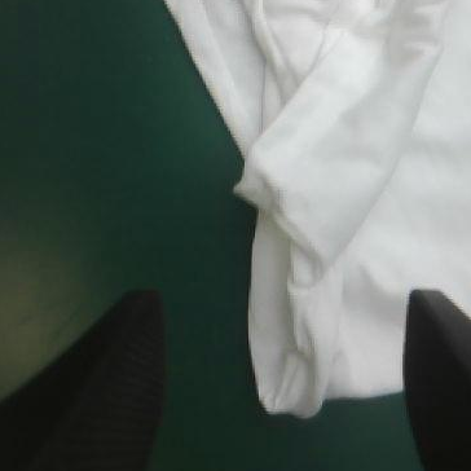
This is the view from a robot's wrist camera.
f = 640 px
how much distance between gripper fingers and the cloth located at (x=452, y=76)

20.7 centimeters

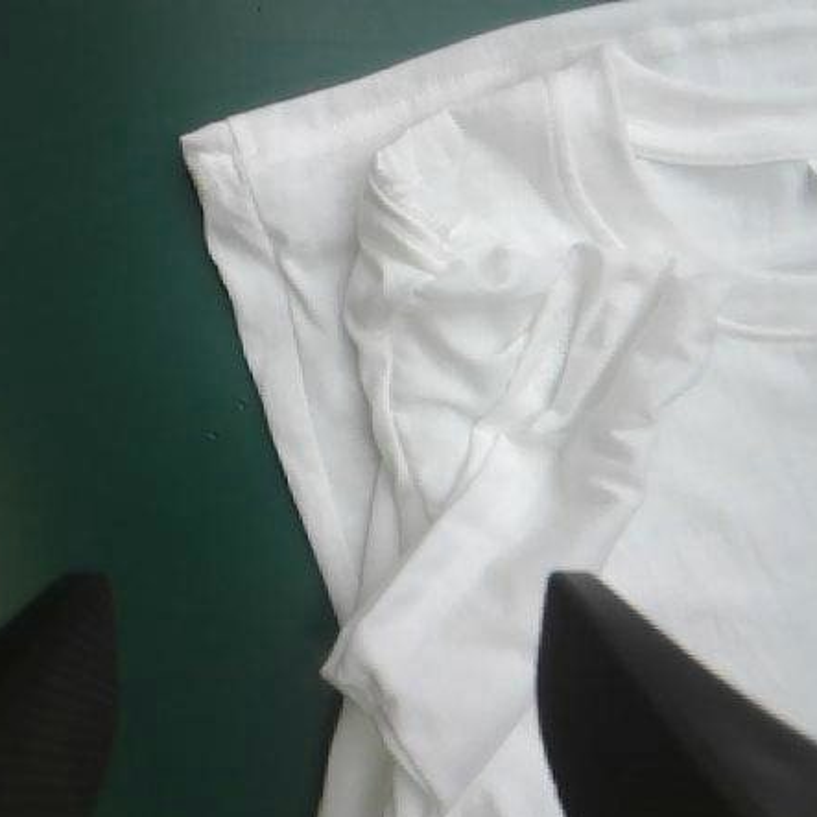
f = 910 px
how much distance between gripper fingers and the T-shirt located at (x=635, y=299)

19.7 centimeters

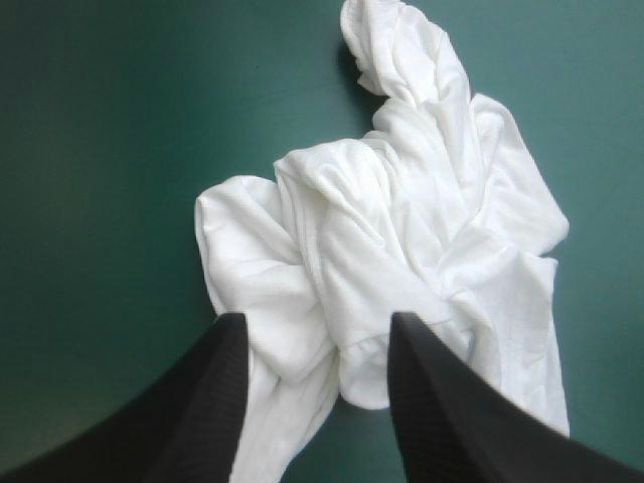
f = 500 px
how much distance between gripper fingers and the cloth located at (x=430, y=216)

18.2 centimeters

